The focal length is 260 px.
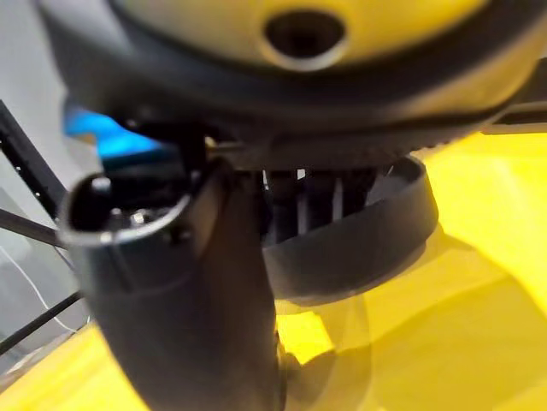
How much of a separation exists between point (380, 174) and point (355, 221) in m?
0.042

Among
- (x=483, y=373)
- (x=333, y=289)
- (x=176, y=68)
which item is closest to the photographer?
(x=176, y=68)

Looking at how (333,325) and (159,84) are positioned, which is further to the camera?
(333,325)

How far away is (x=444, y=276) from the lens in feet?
0.342

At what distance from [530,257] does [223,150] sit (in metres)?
0.114

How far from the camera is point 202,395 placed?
2.40 inches

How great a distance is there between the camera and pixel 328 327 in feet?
0.376

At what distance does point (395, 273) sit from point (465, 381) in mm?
44

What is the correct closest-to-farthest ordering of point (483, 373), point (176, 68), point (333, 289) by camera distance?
point (176, 68) < point (483, 373) < point (333, 289)

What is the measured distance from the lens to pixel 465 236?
115 mm

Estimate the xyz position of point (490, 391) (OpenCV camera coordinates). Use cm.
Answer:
(5.6, 4.8, 6.7)

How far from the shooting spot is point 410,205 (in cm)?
10.9

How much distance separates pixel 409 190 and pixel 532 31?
0.070 meters

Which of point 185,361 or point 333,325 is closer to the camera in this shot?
point 185,361

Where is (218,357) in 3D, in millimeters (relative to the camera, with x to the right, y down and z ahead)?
(-14, 34, 60)

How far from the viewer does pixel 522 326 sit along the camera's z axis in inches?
2.99

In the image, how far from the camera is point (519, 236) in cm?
10.3

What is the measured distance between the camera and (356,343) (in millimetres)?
101

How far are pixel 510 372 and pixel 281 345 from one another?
78 mm

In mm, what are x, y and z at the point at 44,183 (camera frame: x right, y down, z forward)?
(-475, -54, 519)

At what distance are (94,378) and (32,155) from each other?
0.574 meters

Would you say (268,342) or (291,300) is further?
(291,300)

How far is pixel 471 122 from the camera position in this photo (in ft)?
0.200
